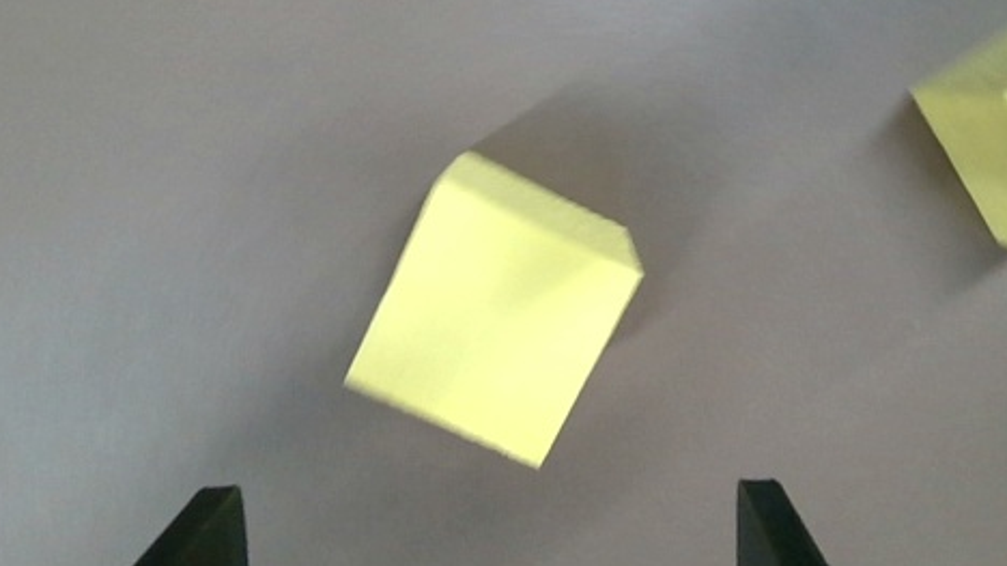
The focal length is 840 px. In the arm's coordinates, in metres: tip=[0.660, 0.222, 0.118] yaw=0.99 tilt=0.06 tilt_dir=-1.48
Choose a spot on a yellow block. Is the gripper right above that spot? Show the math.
Yellow block: pixel (511, 289)
Spot straight below the gripper: (516, 379)
Error right in the picture ~ -0.001 m
Error up in the picture ~ 0.026 m
Picture right, in the arm's axes = (cos(yaw), sin(yaw)) = (cos(0.99), sin(0.99)) = (0.549, 0.836)
Picture up, in the arm's axes = (-sin(yaw), cos(yaw)) = (-0.836, 0.549)
Move = error right * picture right + error up * picture up = -0.001 * (0.549, 0.836) + 0.026 * (-0.836, 0.549) = (-0.022, 0.013) m
Goal = tip + move = (0.660, 0.222) + (-0.022, 0.013) = (0.638, 0.235) m
Length of the move = sqrt((-0.022)**2 + 0.013**2) = 0.026 m
Lined up (within 0.02 m)? 0.026 >= 0.02, so no
